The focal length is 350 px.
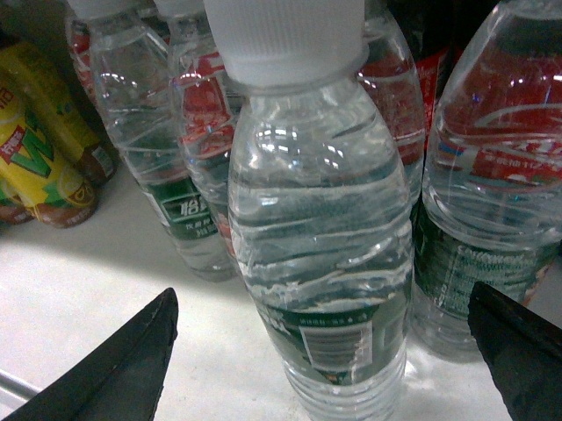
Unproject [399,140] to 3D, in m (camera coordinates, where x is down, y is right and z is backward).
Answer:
(-0.031, 0.045, -0.142)

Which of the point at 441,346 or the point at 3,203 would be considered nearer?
the point at 441,346

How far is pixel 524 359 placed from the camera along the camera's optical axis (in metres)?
0.08

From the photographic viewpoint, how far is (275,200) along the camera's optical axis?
0.09 m

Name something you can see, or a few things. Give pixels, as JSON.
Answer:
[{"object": "water bottle", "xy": [316, 262]}]

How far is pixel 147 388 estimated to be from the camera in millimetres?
83

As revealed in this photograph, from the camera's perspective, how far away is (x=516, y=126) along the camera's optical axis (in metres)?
0.12

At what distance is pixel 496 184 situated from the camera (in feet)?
0.42

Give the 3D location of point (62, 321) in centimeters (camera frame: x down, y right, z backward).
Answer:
(9.1, -19.6, -30.5)

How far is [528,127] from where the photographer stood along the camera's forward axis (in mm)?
114

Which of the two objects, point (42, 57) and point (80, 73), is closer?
point (80, 73)

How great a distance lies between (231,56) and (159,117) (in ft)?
0.49

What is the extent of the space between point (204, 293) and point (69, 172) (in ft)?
0.69

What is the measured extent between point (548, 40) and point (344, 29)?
81 millimetres

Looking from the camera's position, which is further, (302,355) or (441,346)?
(441,346)

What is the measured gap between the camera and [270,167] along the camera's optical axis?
0.275ft

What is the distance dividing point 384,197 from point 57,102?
40.6cm

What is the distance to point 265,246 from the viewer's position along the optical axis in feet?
0.31
